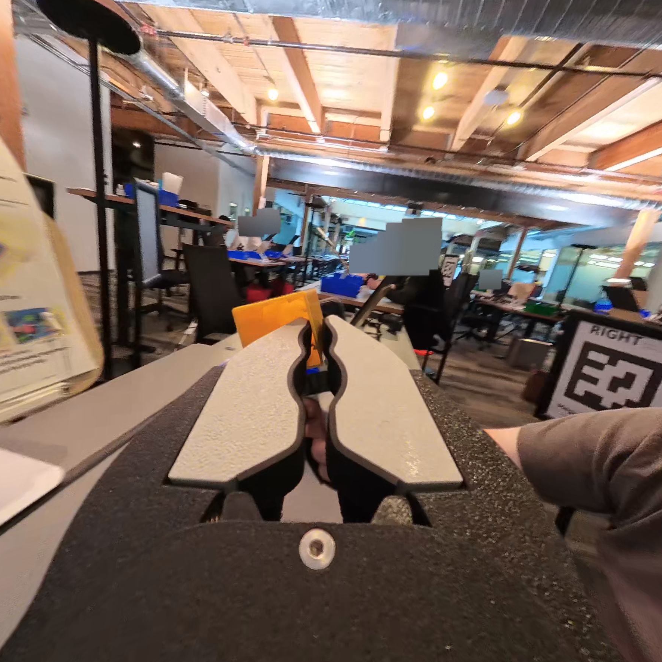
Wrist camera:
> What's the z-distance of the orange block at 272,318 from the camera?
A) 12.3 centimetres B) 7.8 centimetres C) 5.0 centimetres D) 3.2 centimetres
A
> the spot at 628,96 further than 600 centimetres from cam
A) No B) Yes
A
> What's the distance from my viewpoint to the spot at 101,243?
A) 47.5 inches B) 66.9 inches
B
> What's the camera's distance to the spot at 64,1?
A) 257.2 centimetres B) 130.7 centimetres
B
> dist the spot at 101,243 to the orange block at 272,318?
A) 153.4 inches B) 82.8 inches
B
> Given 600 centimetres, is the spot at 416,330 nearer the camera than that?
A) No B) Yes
B
